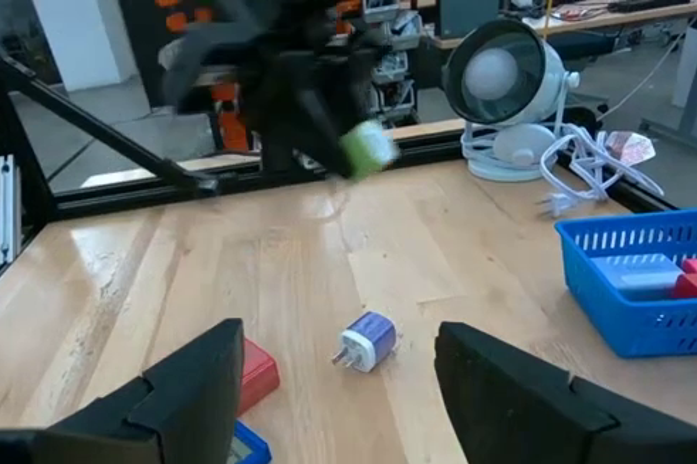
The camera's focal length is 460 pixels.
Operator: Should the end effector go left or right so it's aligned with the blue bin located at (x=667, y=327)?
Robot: right
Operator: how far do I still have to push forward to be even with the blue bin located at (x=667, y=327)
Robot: 6.4 in
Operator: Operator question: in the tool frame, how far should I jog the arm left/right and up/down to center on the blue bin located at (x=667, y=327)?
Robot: right by 9.1 in, down by 3.6 in
